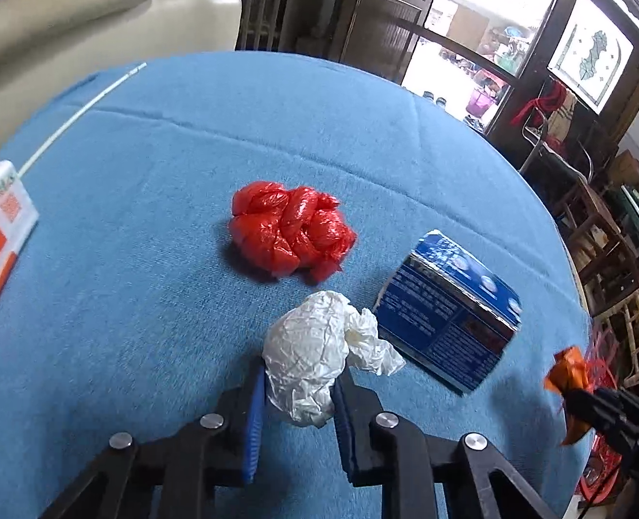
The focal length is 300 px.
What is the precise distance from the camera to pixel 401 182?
0.981ft

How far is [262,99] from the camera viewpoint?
351mm

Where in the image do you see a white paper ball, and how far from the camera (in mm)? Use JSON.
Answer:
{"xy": [319, 349], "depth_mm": 100}

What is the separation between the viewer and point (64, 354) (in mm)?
122

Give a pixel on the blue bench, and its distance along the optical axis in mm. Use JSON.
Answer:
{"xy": [148, 227], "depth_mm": 192}

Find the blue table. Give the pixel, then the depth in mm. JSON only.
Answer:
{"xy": [197, 149], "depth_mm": 258}

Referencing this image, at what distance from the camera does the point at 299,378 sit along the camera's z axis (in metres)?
0.096

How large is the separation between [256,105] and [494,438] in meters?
0.419

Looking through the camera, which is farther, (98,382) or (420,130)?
(420,130)

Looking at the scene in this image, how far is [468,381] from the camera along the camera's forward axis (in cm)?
16.3

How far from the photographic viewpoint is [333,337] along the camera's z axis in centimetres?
10.4

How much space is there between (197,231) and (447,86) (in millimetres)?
3145

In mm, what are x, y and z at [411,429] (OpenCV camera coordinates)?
(27, 46, 70)

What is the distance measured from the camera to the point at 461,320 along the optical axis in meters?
0.157

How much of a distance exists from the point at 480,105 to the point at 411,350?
3.243m

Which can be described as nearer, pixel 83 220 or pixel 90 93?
pixel 83 220

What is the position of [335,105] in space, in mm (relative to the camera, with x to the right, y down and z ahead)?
(26, -223, 388)

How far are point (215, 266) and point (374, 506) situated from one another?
6.95 inches

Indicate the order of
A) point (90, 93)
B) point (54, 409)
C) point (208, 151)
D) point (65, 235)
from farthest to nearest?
point (90, 93), point (208, 151), point (65, 235), point (54, 409)

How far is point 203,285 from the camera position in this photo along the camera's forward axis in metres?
0.175
